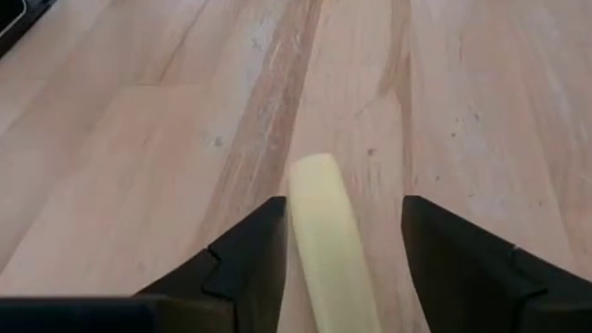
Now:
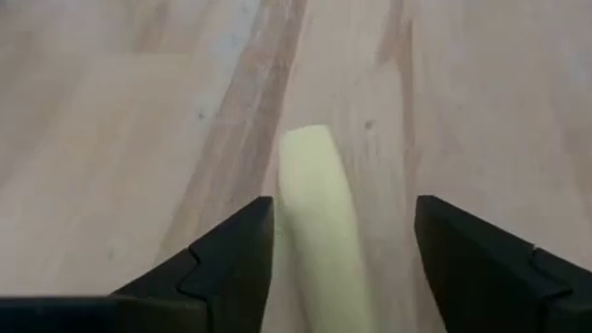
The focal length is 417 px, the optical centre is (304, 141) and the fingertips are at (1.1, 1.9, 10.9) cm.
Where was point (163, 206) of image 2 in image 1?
[187, 223]
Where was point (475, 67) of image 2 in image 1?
[468, 99]
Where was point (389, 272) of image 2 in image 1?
[389, 286]
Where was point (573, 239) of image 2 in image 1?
[554, 256]
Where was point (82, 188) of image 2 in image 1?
[114, 205]
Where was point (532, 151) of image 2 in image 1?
[519, 176]
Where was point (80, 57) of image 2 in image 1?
[106, 87]
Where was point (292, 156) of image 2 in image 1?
[300, 182]
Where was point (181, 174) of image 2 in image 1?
[202, 195]
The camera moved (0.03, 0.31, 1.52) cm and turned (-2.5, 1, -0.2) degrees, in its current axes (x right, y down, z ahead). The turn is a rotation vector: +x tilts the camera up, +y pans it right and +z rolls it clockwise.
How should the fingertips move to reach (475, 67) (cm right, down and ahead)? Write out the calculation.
Match in image 1: (468, 99)
Lens distortion: small
Corrected for the turn = (468, 99) rotated by (2.5, -1, 0.2) degrees = (461, 81)
Disparity in x = 461 - 475 = -14 px
Pixels from centre = 461 - 304 = 157 px
Depth = (focal length * move right - pixels from centre * move ahead) / disparity = (417 * 0.03 - 157 * 1.52) / (-14) = (12.51 - 238.64) / (-14) = -226.13 / (-14) = 16.2 cm
Right of the camera = (x - centre x) * depth / focal length = (475 - 304) * 16.2 / 417 = 6.6 cm
Down from the camera = (y - centre y) * depth / focal length = (67 - 141) * 16.2 / 417 = -2.9 cm
Offset = (right, down, depth) - fingertips = (6.6, -2.9, 16.2) - (1.1, 1.9, 10.9) = (5.5, -4.8, 5.3) cm
Would the fingertips close on that exact spot? no
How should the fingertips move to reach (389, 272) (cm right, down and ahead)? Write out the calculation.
Match in image 1: (389, 286)
Lens distortion: small
Corrected for the turn = (389, 286) rotated by (2.5, -1, 0.2) degrees = (380, 266)
Disparity in x = 380 - 389 = -9 px, too small to triangulate
Depth ~ 11.1 cm
Right of the camera = (x - centre x) * depth / focal length = (389 - 304) * 11.1 / 417 = 2.3 cm
Down from the camera = (y - centre y) * depth / focal length = (272 - 141) * 11.1 / 417 = 3.5 cm
Offset = (right, down, depth) - fingertips = (2.3, 3.5, 11.1) - (1.1, 1.9, 10.9) = (1.2, 1.6, 0.2) cm
Would the fingertips close on that exact spot? maybe
